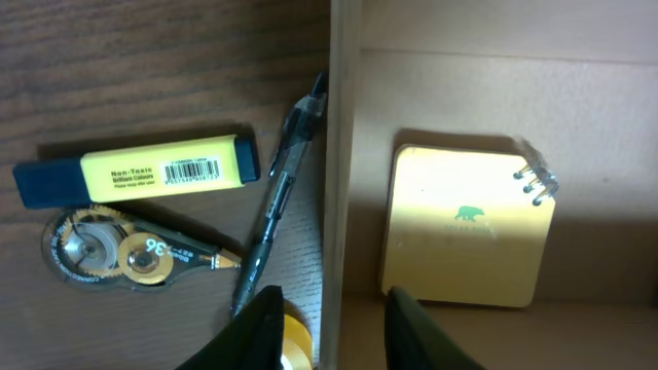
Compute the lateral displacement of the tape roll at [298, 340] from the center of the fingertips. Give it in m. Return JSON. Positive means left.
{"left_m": 0.018}
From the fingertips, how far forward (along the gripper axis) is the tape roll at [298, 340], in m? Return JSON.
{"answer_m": 0.056}
